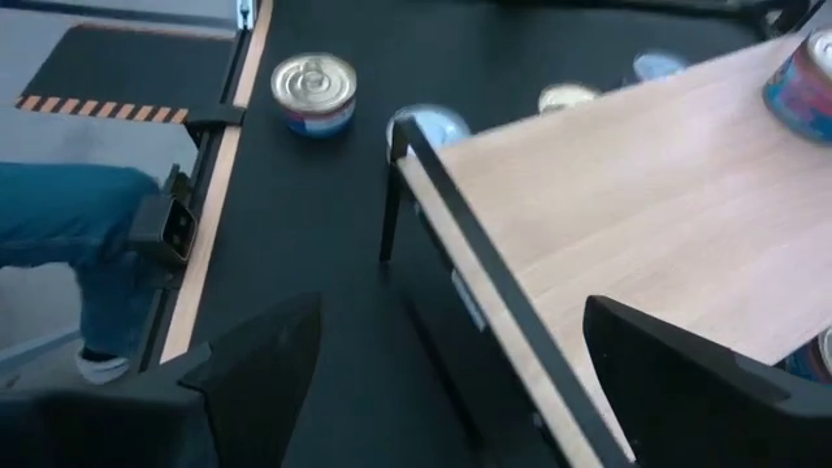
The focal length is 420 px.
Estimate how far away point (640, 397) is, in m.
0.084
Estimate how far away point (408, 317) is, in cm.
36.6
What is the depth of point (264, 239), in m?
0.389
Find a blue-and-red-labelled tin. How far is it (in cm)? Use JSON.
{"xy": [313, 78], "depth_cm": 43.8}
